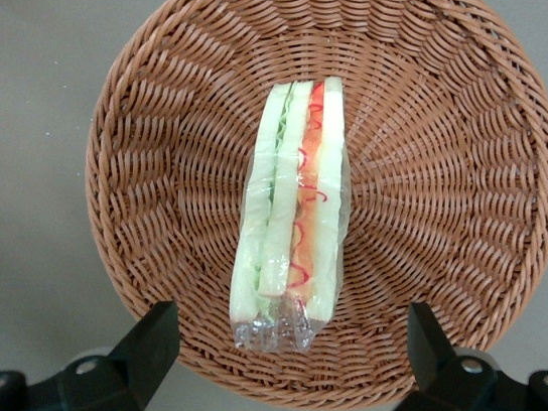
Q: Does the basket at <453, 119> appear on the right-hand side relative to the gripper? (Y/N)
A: Y
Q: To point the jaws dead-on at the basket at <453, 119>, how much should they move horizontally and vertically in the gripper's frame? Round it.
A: In the gripper's frame, pointing the fingers straight at the basket at <453, 119> calls for a shift of 0.10 metres to the right and 0.08 metres up.
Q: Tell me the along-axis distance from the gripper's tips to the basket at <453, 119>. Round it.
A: For the fingertips to be even with the basket at <453, 119>, the arm must advance 0.12 metres.
